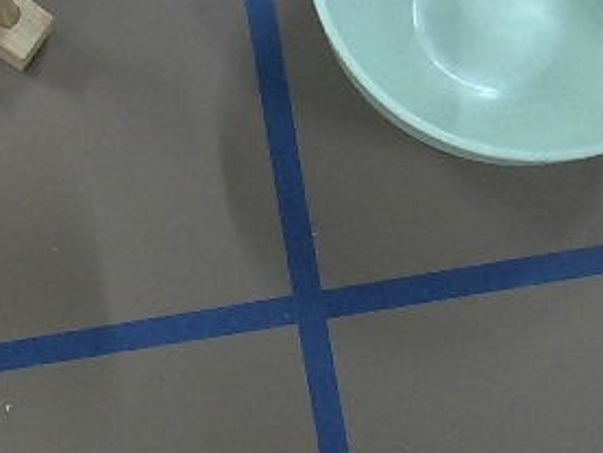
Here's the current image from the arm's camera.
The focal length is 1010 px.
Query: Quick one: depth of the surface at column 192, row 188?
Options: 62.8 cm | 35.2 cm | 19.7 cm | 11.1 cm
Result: 35.2 cm
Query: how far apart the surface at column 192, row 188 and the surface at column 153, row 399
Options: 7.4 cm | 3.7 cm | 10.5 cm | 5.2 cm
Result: 7.4 cm
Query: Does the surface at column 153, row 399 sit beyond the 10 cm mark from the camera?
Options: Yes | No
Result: Yes
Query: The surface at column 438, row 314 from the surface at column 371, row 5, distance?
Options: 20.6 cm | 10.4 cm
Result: 10.4 cm
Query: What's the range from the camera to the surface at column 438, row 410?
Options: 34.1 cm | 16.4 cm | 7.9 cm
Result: 34.1 cm
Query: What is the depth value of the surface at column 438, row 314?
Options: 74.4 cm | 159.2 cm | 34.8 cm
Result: 34.8 cm
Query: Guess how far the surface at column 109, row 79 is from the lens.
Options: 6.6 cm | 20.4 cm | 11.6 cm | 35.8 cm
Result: 35.8 cm
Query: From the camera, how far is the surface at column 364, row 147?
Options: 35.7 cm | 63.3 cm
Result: 35.7 cm
